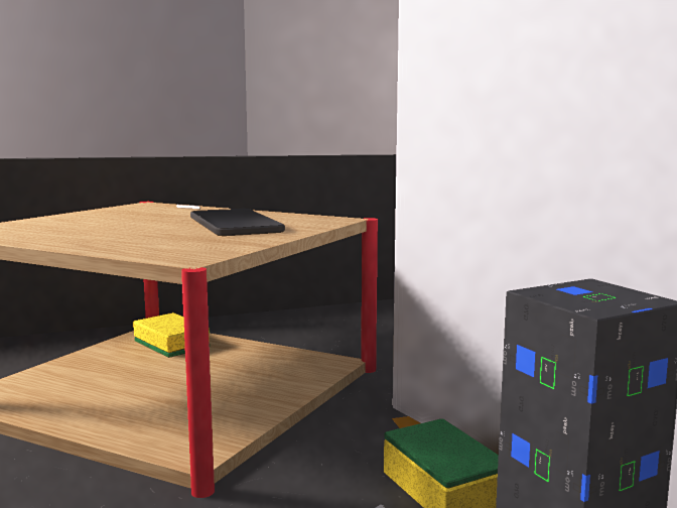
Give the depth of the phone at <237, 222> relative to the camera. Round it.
74 centimetres
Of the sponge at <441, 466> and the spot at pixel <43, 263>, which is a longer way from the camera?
The spot at pixel <43, 263>
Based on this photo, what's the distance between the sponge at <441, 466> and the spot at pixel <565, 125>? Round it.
28 centimetres
